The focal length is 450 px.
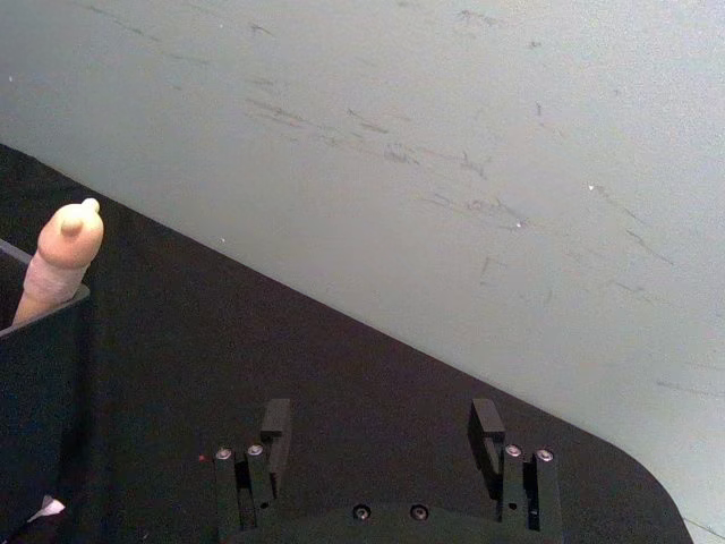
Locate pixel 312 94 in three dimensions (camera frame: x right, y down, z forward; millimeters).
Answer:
(-43, -158, 394)

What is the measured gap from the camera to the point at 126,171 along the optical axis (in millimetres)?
478

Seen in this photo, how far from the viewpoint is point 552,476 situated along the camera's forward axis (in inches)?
5.03

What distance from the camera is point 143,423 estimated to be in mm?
287

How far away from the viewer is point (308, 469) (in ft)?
0.99

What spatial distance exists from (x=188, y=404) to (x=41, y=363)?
0.16 metres

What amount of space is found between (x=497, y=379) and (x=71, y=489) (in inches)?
14.00

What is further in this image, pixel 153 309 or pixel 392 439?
pixel 153 309

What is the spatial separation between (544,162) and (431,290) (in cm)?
15.0

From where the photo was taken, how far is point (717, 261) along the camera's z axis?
35.1 centimetres

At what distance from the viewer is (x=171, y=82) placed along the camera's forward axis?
428mm

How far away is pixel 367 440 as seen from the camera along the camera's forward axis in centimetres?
33.4

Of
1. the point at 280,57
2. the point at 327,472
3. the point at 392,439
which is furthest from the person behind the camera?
the point at 280,57

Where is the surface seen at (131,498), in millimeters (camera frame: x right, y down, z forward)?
(-130, 129, 252)

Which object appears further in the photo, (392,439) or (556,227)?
(556,227)

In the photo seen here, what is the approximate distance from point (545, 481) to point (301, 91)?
0.36m

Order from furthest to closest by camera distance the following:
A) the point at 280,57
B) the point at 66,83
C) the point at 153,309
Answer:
1. the point at 66,83
2. the point at 280,57
3. the point at 153,309

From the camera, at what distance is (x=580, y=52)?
32.7cm

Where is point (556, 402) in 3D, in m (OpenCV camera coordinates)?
(0.192, 0.128, 0.434)

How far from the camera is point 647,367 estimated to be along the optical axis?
397mm

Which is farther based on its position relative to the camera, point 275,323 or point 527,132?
point 275,323

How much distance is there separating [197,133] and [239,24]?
0.11m

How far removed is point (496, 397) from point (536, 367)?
5.0 cm
